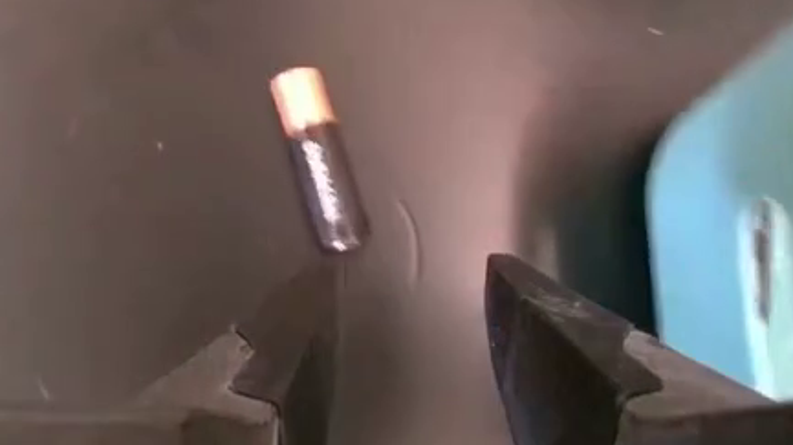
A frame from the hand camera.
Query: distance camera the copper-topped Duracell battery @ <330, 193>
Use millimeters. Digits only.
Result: 174
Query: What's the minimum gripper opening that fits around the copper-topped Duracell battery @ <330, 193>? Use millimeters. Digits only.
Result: 15
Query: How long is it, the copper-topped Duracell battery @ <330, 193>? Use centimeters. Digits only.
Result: 6
